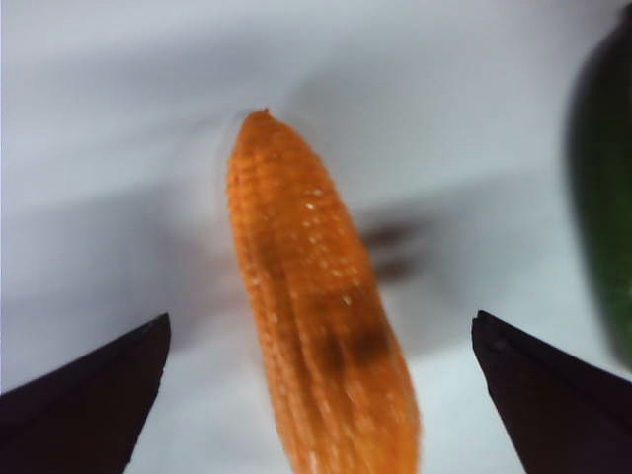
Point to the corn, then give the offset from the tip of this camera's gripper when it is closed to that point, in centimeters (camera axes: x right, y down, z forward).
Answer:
[306,296], offset (-0.5, -1.0, -0.5)

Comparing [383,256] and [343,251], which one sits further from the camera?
[383,256]

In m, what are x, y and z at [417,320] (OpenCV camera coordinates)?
(0.039, 0.034, 0.186)

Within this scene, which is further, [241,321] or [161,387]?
[241,321]

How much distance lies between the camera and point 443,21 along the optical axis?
19.1cm

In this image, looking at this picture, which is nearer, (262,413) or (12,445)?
(12,445)

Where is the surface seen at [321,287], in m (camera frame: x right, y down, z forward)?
(-0.001, 0.014, 0.129)

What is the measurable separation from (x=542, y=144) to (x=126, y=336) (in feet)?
0.574

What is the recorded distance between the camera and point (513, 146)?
191 mm

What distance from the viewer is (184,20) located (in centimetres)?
18.3

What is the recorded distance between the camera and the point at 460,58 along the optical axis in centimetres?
19.1

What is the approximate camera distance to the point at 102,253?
0.585ft

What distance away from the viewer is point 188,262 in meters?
0.181

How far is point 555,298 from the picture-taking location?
0.624ft

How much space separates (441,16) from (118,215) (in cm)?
15.8

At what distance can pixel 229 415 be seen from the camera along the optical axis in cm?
17.9

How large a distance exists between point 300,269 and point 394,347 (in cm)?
3.7

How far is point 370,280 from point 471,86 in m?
0.104
